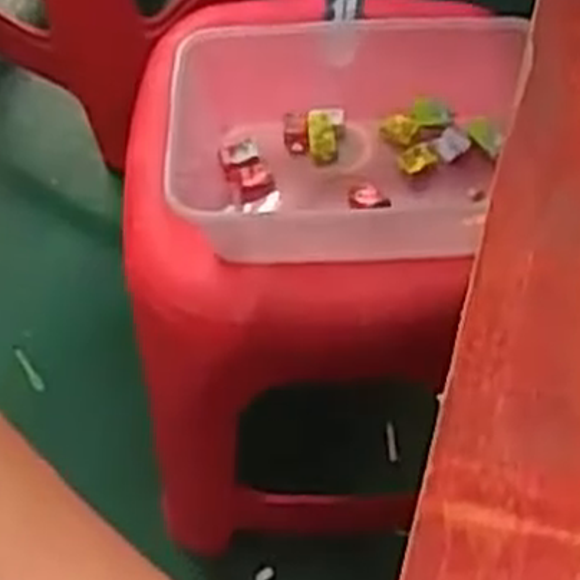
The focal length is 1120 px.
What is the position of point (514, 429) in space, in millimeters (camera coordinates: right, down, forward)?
(70, 43, 341)

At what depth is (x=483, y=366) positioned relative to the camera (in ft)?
1.154

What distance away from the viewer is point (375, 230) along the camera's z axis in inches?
26.76

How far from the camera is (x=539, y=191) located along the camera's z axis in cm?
38.1

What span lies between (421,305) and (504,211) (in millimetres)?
347

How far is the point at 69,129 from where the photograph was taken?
4.113 feet

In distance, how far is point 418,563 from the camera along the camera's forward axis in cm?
31.8

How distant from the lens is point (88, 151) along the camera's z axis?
125.5 centimetres

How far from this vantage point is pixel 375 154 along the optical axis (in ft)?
2.536

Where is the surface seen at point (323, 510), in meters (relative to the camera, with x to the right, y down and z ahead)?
(0.028, 0.181, 0.910)

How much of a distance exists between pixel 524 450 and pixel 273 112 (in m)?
0.480

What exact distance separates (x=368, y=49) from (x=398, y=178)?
0.087 metres

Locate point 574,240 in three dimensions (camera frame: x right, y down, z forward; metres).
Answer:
(0.096, -0.017, 0.372)

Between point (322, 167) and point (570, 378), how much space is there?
43.8 cm

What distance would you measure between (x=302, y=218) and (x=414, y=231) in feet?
0.225

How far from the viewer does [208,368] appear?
78.6 centimetres

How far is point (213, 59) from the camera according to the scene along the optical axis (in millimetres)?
763

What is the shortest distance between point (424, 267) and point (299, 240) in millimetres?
87
